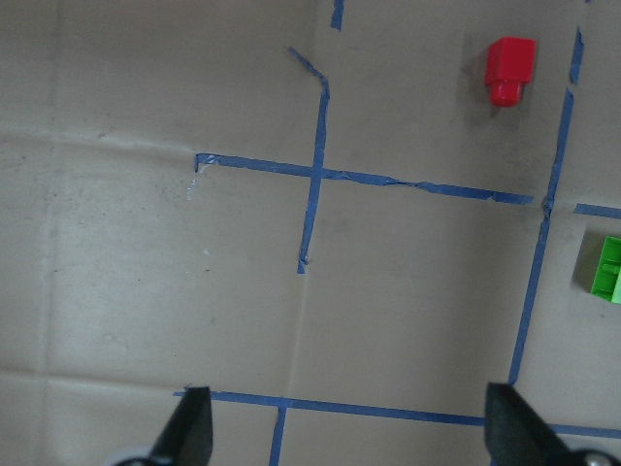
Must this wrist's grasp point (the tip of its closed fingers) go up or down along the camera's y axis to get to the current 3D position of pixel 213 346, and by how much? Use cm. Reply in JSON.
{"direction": "down", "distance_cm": 5.8}

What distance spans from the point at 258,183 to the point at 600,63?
0.355m

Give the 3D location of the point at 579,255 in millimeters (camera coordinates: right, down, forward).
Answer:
(276, 23, 466)

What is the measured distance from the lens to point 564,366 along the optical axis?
48.3 cm

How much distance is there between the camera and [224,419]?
1.550 feet

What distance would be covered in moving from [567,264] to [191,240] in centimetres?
38.4

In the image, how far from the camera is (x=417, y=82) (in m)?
0.434

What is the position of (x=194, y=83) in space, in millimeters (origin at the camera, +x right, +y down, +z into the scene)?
(-111, -140, 425)

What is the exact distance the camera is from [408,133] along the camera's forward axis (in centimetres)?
44.1

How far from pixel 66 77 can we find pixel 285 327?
0.318 m

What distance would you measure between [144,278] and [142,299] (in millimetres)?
22

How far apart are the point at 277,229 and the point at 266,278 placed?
50 mm

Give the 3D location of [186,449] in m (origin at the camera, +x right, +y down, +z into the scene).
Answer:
(-0.033, 0.056, 0.118)

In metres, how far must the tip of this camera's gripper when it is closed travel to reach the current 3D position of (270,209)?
0.301

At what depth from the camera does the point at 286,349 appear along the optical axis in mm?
465

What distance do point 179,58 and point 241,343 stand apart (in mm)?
283

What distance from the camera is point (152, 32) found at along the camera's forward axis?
417 millimetres

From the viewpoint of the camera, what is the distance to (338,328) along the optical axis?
465mm

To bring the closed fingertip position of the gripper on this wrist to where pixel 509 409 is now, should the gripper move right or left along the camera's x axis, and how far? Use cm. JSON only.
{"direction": "right", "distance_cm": 4.4}

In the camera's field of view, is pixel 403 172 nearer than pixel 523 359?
Yes

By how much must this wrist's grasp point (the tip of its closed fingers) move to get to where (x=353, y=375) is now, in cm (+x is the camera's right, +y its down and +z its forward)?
(3.1, 9.1, 31.3)

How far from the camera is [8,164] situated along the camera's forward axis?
427 millimetres

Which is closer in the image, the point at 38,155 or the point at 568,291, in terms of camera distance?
the point at 38,155

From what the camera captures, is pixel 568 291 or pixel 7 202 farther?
pixel 568 291

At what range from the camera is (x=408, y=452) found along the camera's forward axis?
48.9cm
